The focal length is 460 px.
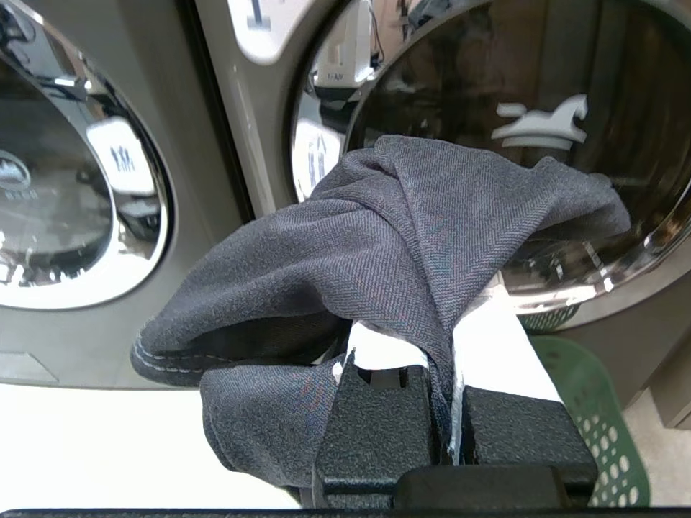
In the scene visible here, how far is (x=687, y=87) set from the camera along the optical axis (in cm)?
45.6

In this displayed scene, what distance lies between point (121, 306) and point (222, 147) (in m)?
0.330

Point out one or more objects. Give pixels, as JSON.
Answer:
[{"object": "grey garment", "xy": [385, 237]}]

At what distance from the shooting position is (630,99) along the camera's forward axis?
1.555 feet

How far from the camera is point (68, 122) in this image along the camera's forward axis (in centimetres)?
59.4

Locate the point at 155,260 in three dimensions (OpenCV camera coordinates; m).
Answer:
(-0.278, 0.003, 0.723)

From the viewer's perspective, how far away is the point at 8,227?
0.712m

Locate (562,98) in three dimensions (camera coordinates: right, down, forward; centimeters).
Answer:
(23.2, -17.2, 48.2)

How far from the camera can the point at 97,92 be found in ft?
1.842

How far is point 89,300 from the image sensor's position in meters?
0.783

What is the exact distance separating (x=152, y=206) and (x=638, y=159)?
0.622m

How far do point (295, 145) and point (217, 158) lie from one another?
13.7 centimetres

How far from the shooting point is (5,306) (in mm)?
804

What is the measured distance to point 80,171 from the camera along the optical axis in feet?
2.110

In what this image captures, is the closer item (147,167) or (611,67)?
(611,67)

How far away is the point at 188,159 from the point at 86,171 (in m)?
0.139

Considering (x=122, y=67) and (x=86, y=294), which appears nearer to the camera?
(x=122, y=67)
